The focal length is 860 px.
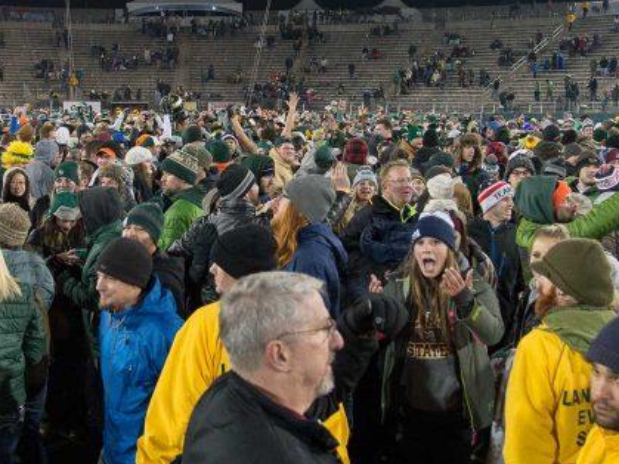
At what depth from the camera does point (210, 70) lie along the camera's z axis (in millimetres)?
45149

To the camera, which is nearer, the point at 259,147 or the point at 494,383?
the point at 494,383

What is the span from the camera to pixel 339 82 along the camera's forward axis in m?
44.1

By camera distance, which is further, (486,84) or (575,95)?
(486,84)

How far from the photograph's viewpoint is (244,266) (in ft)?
10.2

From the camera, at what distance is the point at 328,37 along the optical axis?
48522 mm

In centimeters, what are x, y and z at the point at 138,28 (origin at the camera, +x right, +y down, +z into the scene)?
(-1011, -1198, 4986)

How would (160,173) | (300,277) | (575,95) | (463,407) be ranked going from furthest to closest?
(575,95)
(160,173)
(463,407)
(300,277)

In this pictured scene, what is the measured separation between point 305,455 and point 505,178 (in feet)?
21.6

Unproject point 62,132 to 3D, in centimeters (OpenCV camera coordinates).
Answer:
(-340, -137, 1159)

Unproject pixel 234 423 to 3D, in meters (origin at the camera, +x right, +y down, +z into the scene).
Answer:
(-0.16, 0.41, 1.83)

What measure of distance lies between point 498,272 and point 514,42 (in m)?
41.0

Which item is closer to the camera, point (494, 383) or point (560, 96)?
point (494, 383)

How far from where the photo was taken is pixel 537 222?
19.3ft

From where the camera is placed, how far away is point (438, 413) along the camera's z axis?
4.03 metres

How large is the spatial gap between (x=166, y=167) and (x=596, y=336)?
12.8 feet

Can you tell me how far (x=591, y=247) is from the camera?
3.08 meters

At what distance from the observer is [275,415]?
1861 mm

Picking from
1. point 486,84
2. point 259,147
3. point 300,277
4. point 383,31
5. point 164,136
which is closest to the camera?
point 300,277

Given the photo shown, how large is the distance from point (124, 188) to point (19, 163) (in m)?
2.11

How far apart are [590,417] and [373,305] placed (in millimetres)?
853

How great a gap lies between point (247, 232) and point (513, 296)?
3.27 metres

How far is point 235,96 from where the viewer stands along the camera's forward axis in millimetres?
43463
